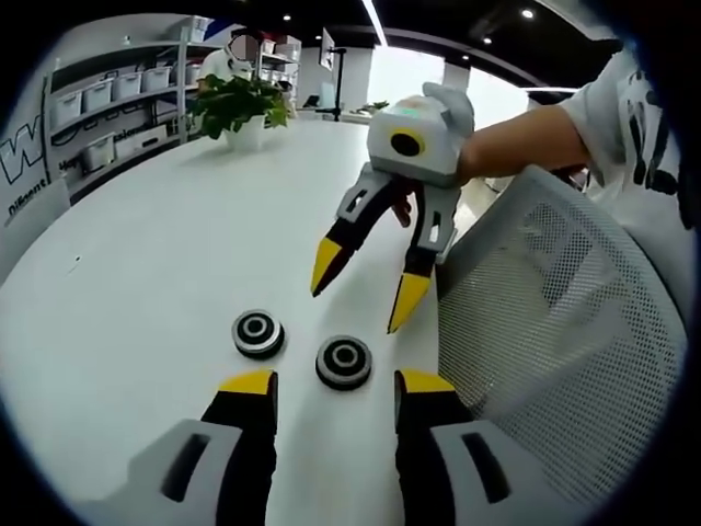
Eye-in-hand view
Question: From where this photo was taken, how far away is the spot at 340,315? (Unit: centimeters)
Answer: 21.7 cm

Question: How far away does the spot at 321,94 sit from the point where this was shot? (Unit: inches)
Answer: 62.1 in

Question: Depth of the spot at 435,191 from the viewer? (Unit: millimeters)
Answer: 177 mm

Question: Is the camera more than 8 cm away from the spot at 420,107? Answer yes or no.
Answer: yes

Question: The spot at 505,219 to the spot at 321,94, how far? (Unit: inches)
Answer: 78.7 in

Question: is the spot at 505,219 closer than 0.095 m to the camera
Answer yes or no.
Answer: no

